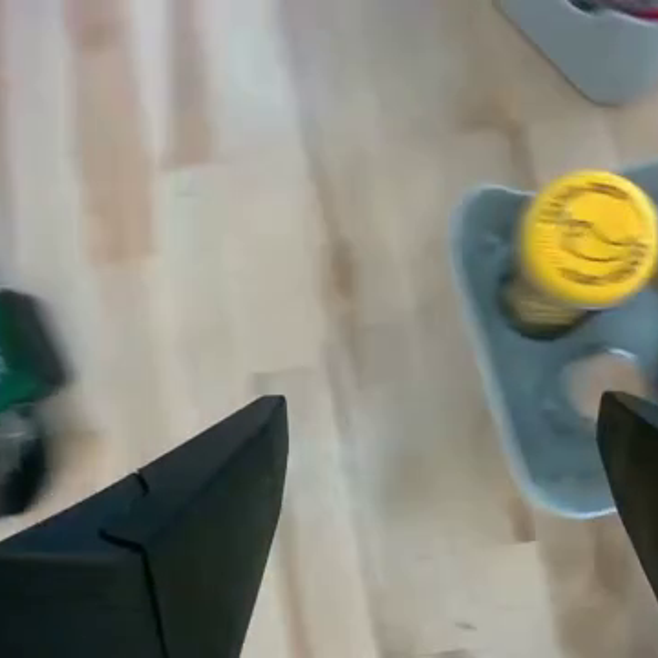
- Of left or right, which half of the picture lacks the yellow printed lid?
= left
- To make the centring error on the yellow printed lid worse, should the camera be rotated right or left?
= left
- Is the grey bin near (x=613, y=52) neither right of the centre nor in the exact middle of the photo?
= no
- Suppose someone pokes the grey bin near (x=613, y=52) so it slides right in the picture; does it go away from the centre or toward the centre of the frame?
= away from the centre
